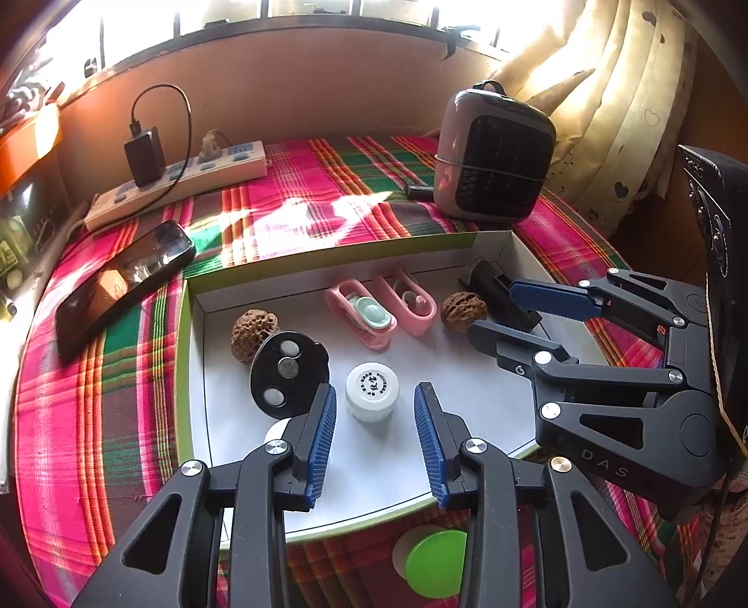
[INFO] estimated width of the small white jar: 2.6 cm
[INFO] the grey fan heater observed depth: 20.7 cm
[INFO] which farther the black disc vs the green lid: The black disc
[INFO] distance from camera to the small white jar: 13.6 cm
